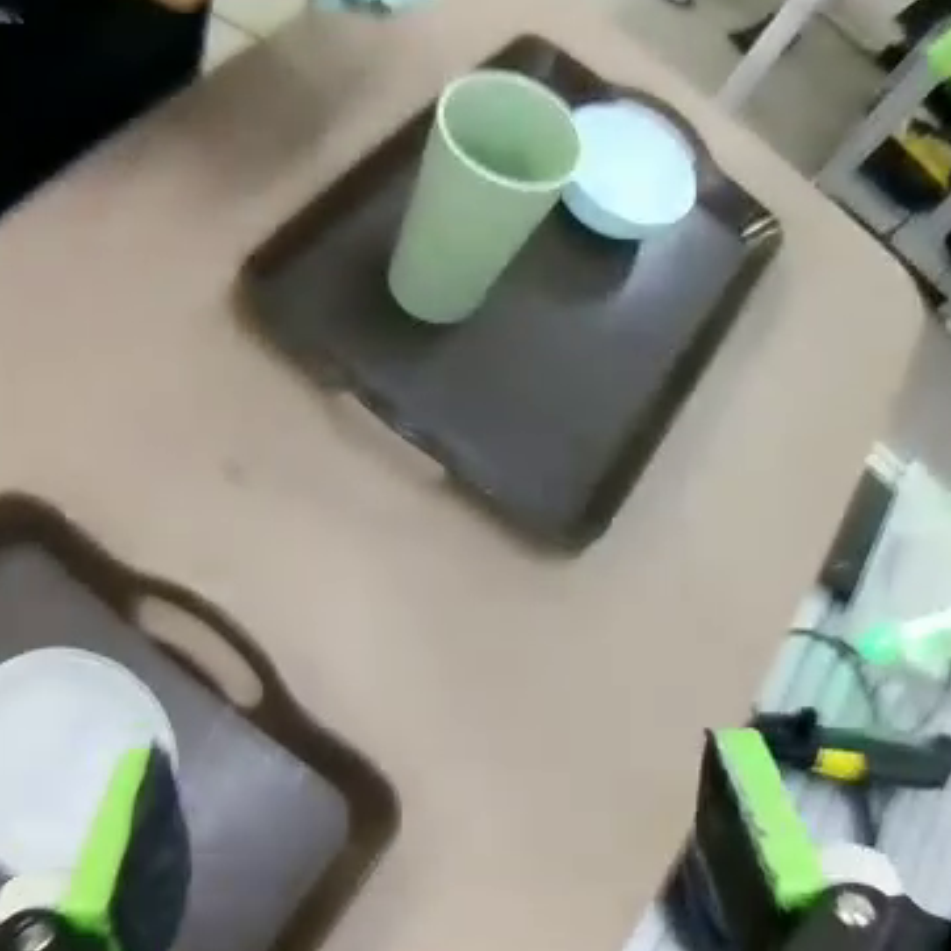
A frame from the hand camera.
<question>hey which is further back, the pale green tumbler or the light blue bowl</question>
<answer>The light blue bowl is the more distant one.</answer>
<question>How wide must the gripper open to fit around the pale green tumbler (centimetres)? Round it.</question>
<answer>About 7 cm across.</answer>
